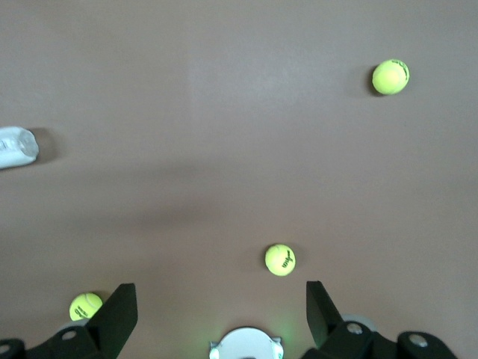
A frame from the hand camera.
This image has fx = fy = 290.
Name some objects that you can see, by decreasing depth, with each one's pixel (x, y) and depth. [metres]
- yellow tennis ball: [280, 259], 0.642 m
- yellow tennis ball: [85, 305], 0.641 m
- yellow tennis ball: [391, 75], 0.558 m
- white bottle: [19, 146], 0.553 m

